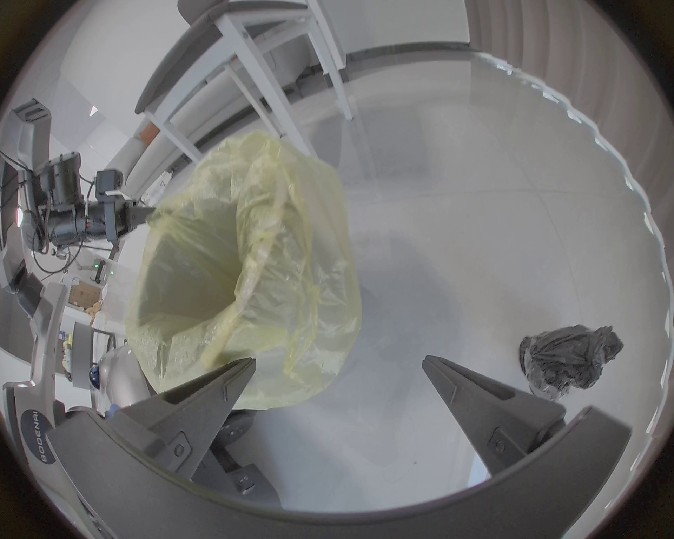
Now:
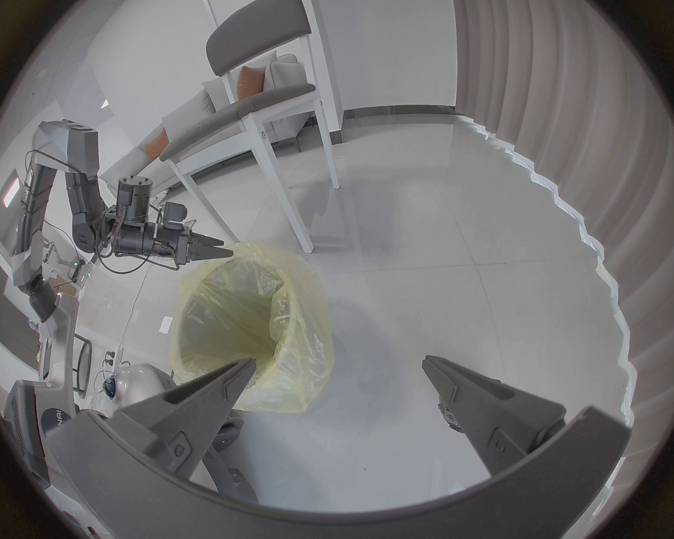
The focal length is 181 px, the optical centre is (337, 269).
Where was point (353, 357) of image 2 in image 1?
[395, 310]
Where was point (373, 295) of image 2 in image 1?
[413, 226]
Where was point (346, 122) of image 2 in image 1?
[349, 65]
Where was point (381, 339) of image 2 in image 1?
[431, 283]
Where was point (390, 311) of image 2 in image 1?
[439, 244]
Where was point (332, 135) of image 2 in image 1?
[336, 74]
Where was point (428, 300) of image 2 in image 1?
[487, 229]
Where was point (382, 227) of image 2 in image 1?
[413, 149]
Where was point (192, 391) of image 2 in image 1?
on the gripper
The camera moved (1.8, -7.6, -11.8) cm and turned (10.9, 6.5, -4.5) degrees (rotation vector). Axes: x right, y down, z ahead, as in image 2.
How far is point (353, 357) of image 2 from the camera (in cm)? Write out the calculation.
In image 1: (395, 310)
Lens distortion: small
With the camera's turn undone = (395, 310) rotated by (-10.9, -6.5, 4.5) degrees = (371, 350)
Shift in x = 371 - 353 = 18 px
Pixels from centre = 371 - 337 = 34 px
Depth = (focal length * move right - pixels from centre * move ahead) / shift = (181 * 1.8 - 34 * (-11.8)) / 18 = (325.8 - (-401.2)) / 18 = 727 / 18 = 40.4 cm
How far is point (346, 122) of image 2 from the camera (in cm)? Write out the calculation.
In image 1: (349, 65)
Lens distortion: too large to triangulate
Depth: about 142.4 cm
